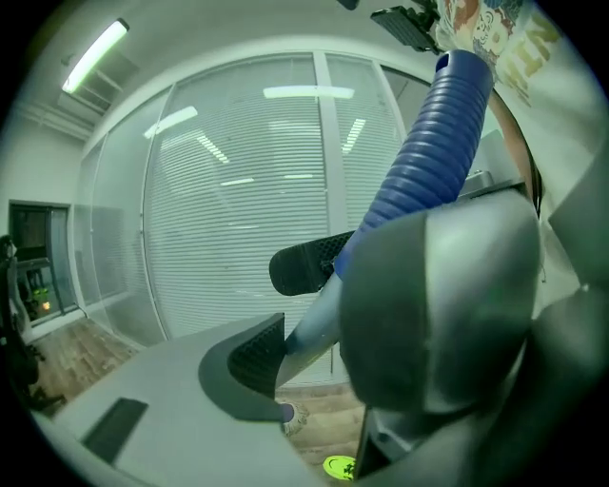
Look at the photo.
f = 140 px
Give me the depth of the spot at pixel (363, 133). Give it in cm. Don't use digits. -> sixty-five centimetres
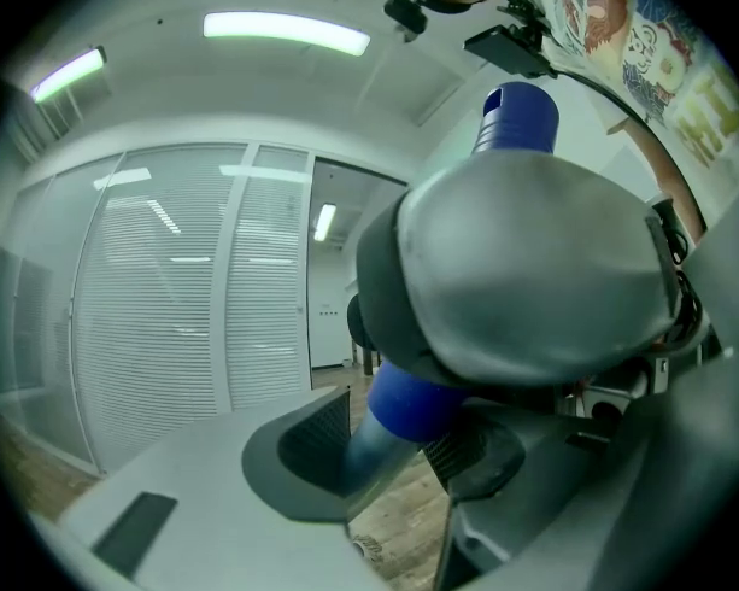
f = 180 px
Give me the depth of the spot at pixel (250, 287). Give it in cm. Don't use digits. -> ninety-two centimetres
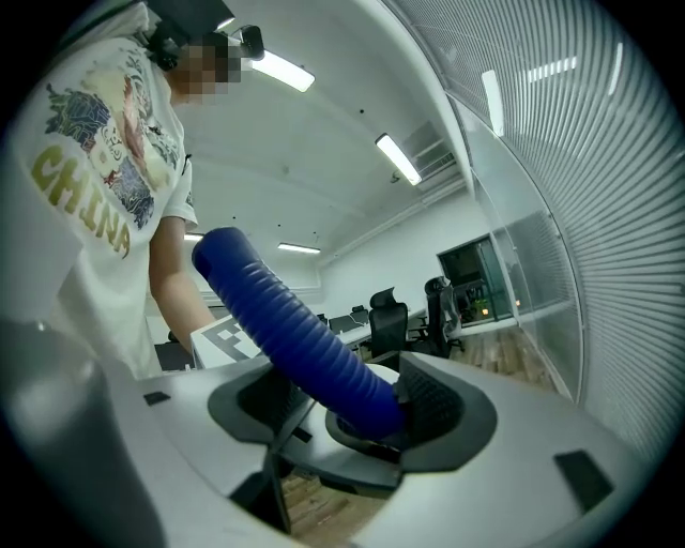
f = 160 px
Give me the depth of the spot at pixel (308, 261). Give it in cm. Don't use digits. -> five hundred fifty centimetres
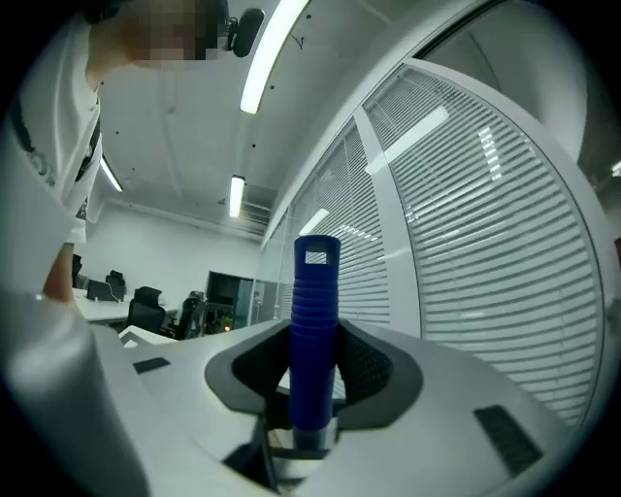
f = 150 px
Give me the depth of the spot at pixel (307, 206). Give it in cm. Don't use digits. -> one hundred twenty-three centimetres
